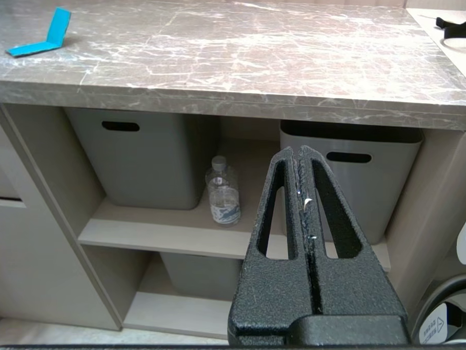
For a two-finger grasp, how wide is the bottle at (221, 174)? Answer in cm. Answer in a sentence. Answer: In reality, the bottle at (221, 174) is 6.6 cm wide.
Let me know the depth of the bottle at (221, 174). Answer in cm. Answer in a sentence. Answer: The camera depth at the bottle at (221, 174) is 70.7 cm.
